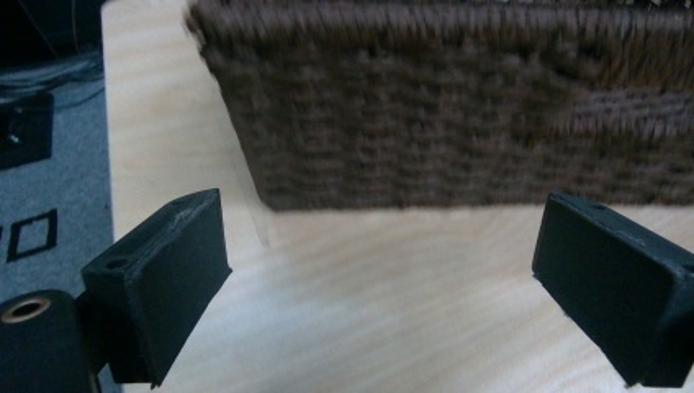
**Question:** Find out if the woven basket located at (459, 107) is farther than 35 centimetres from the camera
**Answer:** No

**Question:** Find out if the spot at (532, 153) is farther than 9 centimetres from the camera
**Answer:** Yes

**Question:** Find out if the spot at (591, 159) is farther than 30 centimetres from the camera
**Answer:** No

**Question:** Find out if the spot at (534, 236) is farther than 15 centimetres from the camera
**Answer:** Yes

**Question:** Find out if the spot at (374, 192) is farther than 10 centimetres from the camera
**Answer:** Yes

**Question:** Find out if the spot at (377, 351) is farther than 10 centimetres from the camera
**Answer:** Yes

